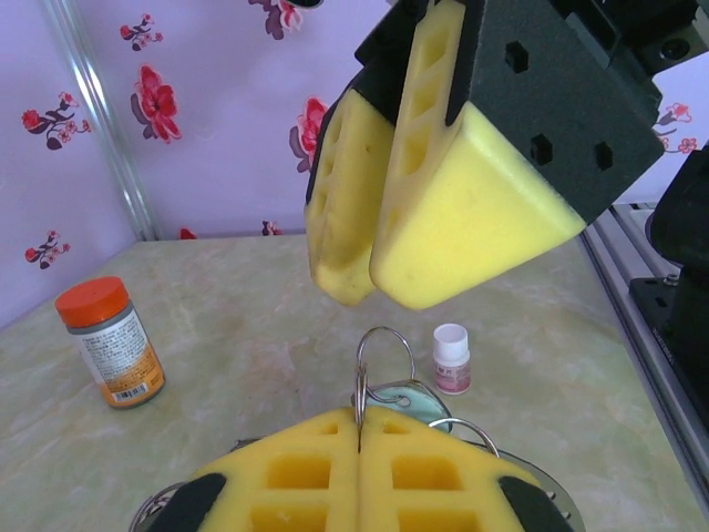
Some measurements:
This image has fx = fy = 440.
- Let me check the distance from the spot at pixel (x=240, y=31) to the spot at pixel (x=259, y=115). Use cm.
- 11.8 cm
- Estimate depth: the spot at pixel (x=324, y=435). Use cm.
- 7.8 cm
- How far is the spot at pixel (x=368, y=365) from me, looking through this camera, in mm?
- 392 mm
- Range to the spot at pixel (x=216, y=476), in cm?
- 6.4 cm
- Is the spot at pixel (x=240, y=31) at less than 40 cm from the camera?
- No
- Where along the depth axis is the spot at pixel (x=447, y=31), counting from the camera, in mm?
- 91 mm
